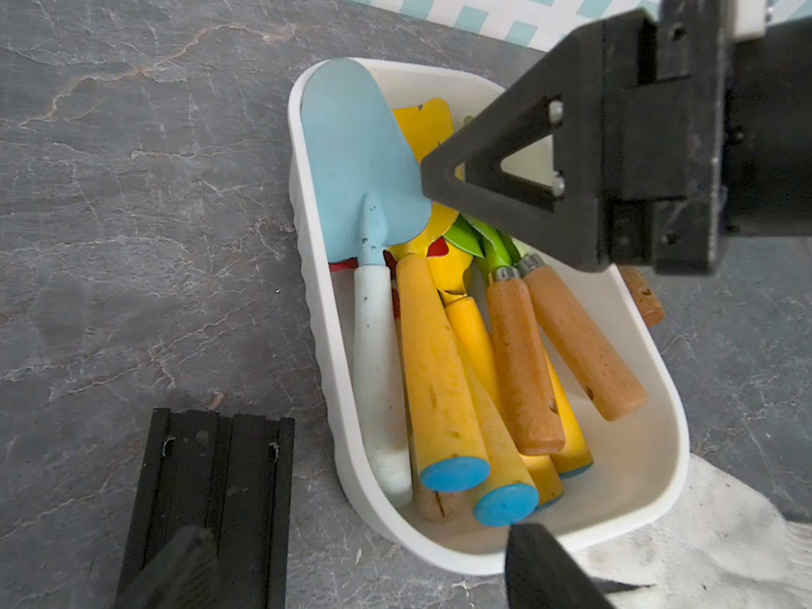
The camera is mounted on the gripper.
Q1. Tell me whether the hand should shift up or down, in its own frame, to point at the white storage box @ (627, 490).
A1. down

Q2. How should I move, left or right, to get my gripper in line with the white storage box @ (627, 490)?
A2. right

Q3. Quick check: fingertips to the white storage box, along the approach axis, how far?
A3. approximately 0.081 meters

